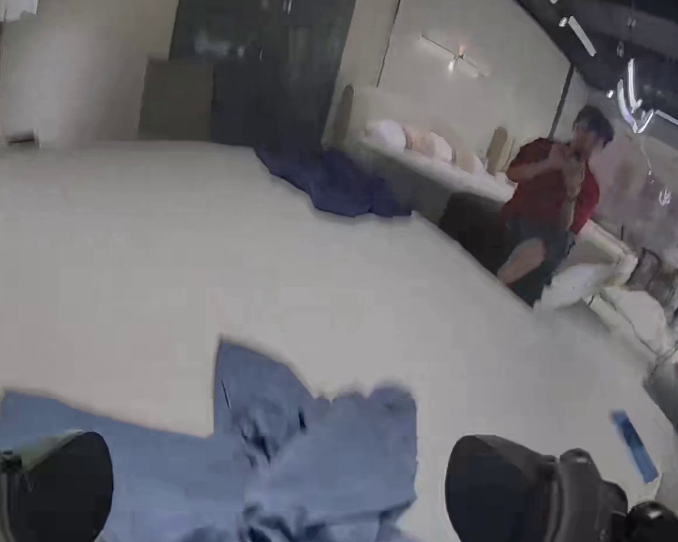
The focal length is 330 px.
the spot at pixel 442,188 compared to the spot at pixel 499,451, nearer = the spot at pixel 499,451
camera depth of the spot at pixel 121,108 = 1.9 metres
the spot at pixel 324,489 or the spot at pixel 378,353 in front = the spot at pixel 324,489
estimated 3D distance, the spot at pixel 442,188 to the spot at pixel 35,42 = 3.0 metres
depth of the spot at pixel 307,1 = 2.2 metres
camera-to-spot at pixel 35,42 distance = 1.3 metres
distance the spot at pixel 121,108 to the spot at pixel 499,451 = 2.7 metres
the spot at pixel 307,1 to the spot at pixel 324,489 straight line = 3.1 metres
